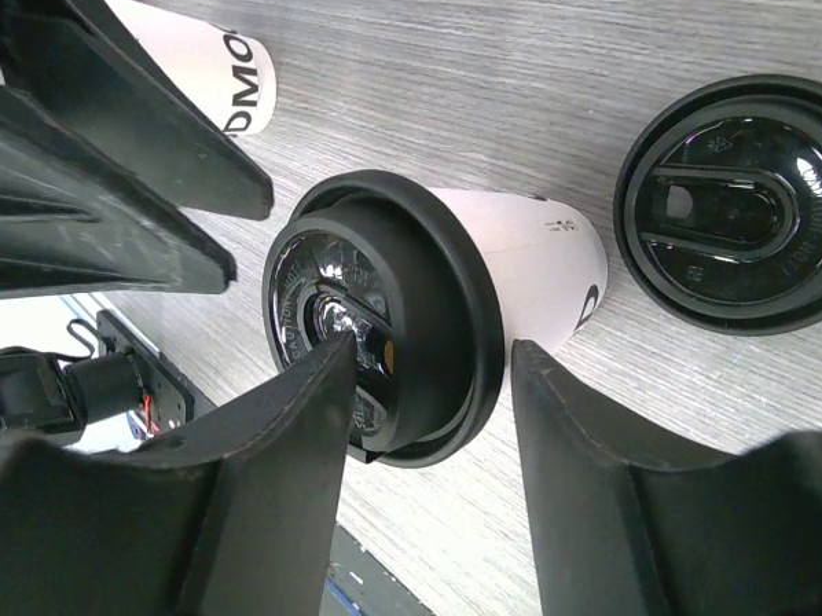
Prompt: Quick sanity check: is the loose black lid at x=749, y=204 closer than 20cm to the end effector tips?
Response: yes

